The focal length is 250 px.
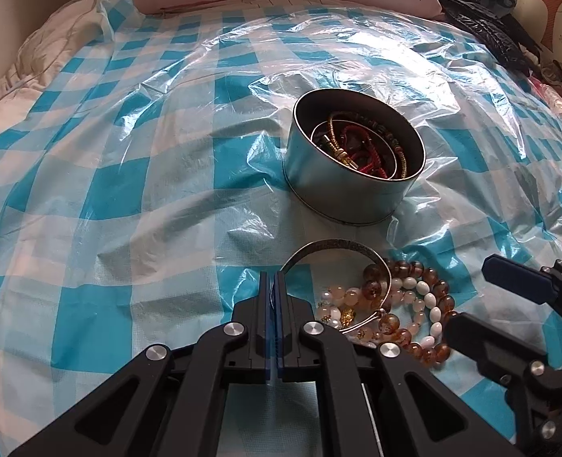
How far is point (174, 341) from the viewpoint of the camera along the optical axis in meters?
0.106

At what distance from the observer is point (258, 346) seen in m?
0.075

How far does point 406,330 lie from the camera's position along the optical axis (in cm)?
12.0

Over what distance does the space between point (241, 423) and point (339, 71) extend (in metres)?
0.347

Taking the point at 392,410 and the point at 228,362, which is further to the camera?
the point at 228,362

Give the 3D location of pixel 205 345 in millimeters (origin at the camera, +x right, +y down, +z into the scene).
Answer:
(-23, 37, 70)

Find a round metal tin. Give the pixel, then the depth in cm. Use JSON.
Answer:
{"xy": [353, 195], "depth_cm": 14.1}

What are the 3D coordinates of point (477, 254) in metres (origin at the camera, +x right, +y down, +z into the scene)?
(0.150, 0.022, 0.145)

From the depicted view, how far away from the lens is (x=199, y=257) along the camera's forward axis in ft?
0.433

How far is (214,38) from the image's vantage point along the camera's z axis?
360mm

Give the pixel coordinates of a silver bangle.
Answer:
(332, 243)

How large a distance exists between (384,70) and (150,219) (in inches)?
13.55

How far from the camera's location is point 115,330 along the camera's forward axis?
0.107 m

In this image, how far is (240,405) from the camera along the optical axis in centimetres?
9.6

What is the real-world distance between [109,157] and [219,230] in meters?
0.136

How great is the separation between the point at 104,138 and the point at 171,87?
10.4 cm

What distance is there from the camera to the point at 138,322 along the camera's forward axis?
0.370ft

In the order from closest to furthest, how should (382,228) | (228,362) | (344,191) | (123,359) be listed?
(228,362), (123,359), (344,191), (382,228)

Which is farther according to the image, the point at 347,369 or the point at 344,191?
the point at 344,191
